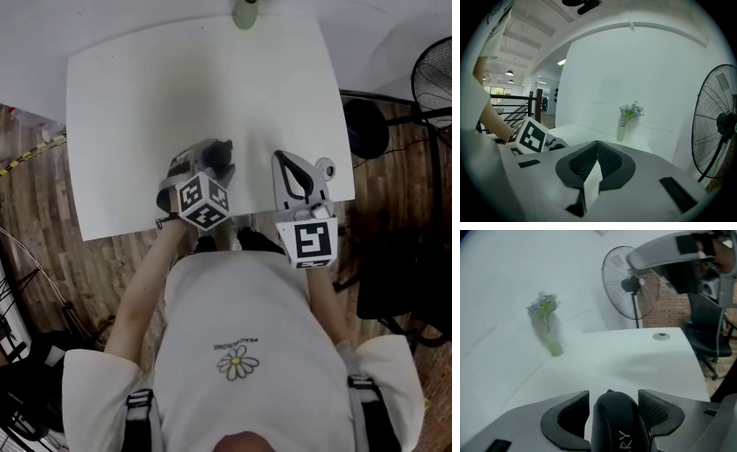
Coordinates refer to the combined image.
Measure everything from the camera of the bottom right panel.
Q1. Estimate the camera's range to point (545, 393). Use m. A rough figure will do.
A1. roughly 0.21 metres

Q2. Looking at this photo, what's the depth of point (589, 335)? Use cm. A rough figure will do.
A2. roughly 54 centimetres

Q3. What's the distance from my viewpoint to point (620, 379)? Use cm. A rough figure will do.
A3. roughly 17 centimetres

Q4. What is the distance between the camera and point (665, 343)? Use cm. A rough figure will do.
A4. roughly 22 centimetres

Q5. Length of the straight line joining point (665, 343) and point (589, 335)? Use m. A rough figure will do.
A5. roughly 0.43 metres

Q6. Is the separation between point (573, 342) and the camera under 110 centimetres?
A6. yes

